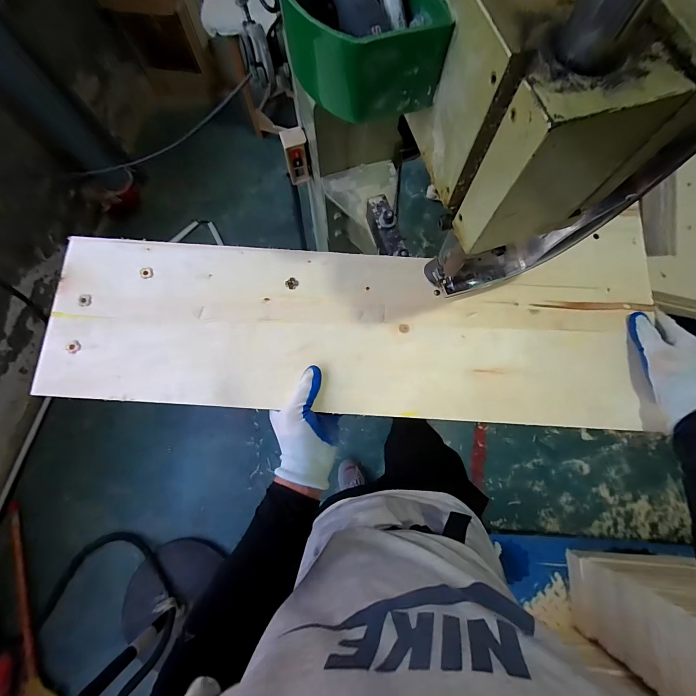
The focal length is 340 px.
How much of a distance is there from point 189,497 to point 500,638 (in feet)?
4.632

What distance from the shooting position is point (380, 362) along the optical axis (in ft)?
1.467

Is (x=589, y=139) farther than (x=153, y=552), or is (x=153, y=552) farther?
(x=153, y=552)

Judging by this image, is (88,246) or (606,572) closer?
(88,246)

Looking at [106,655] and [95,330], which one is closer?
[95,330]

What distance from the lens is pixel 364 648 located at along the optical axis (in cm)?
24.8

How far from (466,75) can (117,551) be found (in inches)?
67.48

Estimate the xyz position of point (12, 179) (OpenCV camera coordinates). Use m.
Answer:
(-1.156, -0.580, 1.158)

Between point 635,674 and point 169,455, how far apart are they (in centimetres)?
163.9

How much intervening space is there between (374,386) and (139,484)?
52.98 inches

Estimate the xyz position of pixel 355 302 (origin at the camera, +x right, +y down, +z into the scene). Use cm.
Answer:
(1.0, -6.2, 45.6)

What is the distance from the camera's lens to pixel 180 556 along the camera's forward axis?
1.222 meters

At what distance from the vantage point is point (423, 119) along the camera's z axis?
0.905ft

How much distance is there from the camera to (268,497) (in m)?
0.390

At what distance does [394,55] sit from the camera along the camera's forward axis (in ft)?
0.706

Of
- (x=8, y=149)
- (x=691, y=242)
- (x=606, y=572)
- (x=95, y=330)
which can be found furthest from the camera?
(x=691, y=242)

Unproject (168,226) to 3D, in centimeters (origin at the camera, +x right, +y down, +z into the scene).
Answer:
(-89.5, -60.8, 168.2)

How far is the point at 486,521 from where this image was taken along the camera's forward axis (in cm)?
130.4

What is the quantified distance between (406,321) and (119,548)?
149.7 centimetres

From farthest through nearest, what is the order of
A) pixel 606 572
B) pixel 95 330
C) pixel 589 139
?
pixel 606 572, pixel 95 330, pixel 589 139

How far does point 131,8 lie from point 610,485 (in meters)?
2.849

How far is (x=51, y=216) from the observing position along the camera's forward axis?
130.2 centimetres

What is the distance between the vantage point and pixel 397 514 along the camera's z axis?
516 millimetres
